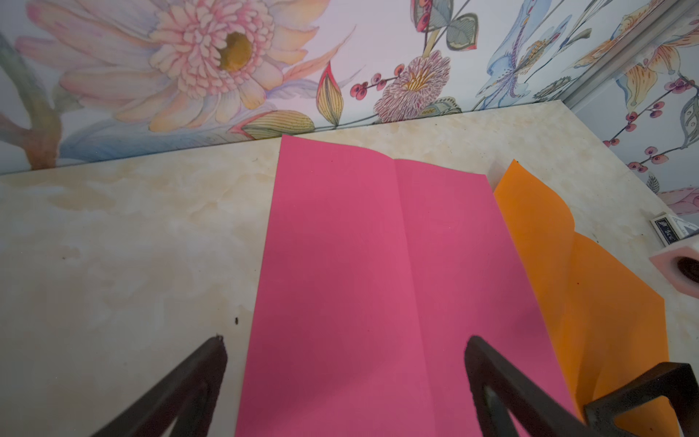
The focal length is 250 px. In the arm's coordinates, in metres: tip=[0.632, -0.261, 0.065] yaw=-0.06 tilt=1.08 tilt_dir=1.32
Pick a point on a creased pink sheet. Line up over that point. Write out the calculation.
Creased pink sheet: at (378, 284)
Going straight down, the gripper lands at: (317, 361)
Error right in the image ≈ 0.039 m
Error up in the image ≈ 0.043 m
Image right, in the arm's axes = (cos(yaw), sin(yaw)) = (cos(-0.06), sin(-0.06)) = (0.998, -0.060)
Image up, in the arm's axes = (-sin(yaw), cos(yaw)) = (0.060, 0.998)
Move = error right × image right + error up × image up = 0.039 × (0.998, -0.060) + 0.043 × (0.060, 0.998) = (0.042, 0.041) m
New position = tip + move = (0.632, -0.261) + (0.042, 0.041) = (0.674, -0.220) m
Distance to move = √(0.042² + 0.041²) = 0.059 m
Lined up already (within 0.02 m)? 0.059 ≥ 0.02, so no
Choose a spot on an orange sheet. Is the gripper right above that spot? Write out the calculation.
Orange sheet: at (604, 303)
Going straight down, the gripper lands at: (317, 361)
Error right in the image ≈ 0.271 m
Error up in the image ≈ 0.048 m
Image right, in the arm's axes = (cos(yaw), sin(yaw)) = (cos(-0.06), sin(-0.06)) = (0.998, -0.060)
Image up, in the arm's axes = (-sin(yaw), cos(yaw)) = (0.060, 0.998)
Move = error right × image right + error up × image up = 0.271 × (0.998, -0.060) + 0.048 × (0.060, 0.998) = (0.273, 0.032) m
New position = tip + move = (0.632, -0.261) + (0.273, 0.032) = (0.905, -0.229) m
Distance to move = √(0.273² + 0.032²) = 0.275 m
Lined up (within 0.02 m)? 0.275 ≥ 0.02, so no
